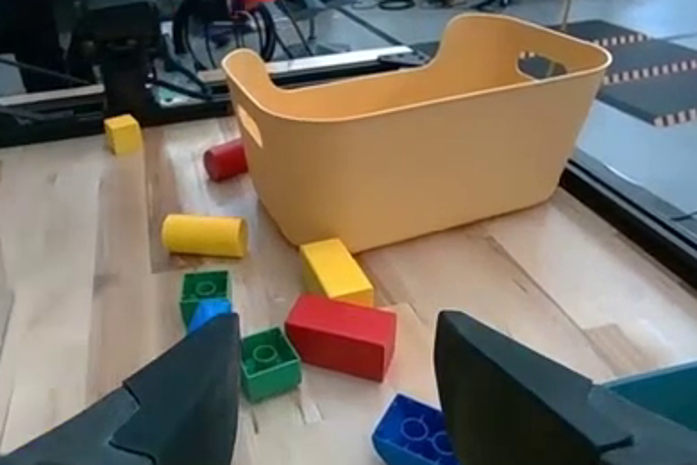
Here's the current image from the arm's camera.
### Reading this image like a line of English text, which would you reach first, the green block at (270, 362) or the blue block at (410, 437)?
the green block

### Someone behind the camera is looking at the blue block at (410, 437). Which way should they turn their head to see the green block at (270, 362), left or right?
left

